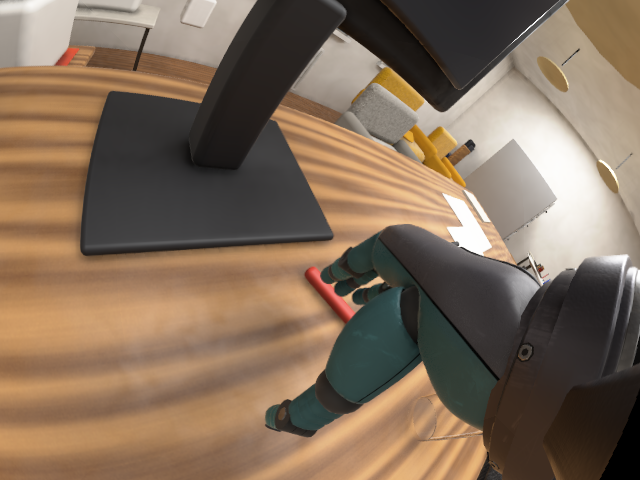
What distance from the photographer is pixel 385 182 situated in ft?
1.91

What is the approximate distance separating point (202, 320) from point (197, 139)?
173 millimetres

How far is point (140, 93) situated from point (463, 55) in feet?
1.39

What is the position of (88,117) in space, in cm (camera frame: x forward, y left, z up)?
(19.4, 27.0, 14.3)

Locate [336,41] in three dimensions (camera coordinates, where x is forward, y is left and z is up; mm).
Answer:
(2212, -176, 2117)

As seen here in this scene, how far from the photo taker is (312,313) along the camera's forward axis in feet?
0.84

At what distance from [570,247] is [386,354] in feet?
16.85

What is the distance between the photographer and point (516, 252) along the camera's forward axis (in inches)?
146.90

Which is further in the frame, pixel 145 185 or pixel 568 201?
pixel 568 201

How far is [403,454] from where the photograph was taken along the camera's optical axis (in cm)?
20.9

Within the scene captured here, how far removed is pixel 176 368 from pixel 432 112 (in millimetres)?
4922

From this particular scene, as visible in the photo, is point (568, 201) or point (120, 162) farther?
point (568, 201)

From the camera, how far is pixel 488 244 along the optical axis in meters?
1.03

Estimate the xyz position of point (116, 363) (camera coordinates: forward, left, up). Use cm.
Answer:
(12.4, 13.8, -8.4)

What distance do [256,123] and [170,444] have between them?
0.28 m

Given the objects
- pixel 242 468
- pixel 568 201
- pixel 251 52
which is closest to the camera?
pixel 242 468

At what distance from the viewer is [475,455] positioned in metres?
0.26

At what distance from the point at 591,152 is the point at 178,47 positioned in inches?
234.04

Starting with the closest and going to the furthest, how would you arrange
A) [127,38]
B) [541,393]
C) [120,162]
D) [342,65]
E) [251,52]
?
[541,393], [251,52], [120,162], [127,38], [342,65]

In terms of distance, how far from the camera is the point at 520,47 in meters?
2.43

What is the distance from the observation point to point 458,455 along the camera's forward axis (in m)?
0.25

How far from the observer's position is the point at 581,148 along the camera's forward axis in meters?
2.64

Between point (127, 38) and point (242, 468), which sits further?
point (127, 38)
